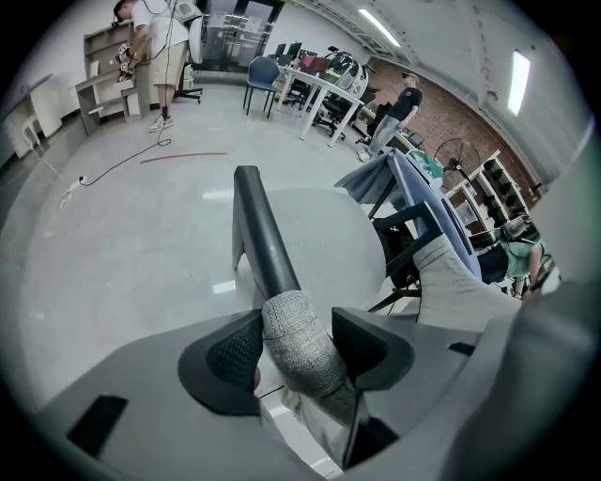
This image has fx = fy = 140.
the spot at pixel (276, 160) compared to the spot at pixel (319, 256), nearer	The spot at pixel (319, 256).
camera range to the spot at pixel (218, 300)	57.2 cm.
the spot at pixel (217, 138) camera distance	107.2 cm.
